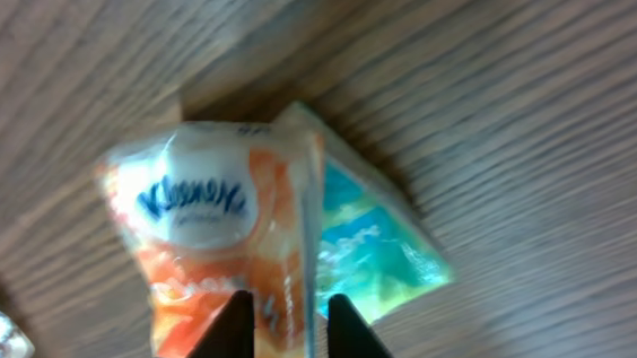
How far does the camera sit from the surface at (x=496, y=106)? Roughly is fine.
12 cm
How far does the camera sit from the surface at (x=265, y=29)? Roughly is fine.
11 cm
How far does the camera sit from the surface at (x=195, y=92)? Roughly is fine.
12 cm
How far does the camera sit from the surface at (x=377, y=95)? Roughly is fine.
12 cm
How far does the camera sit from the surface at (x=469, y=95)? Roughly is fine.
12 cm
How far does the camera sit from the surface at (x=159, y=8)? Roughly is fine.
11 cm
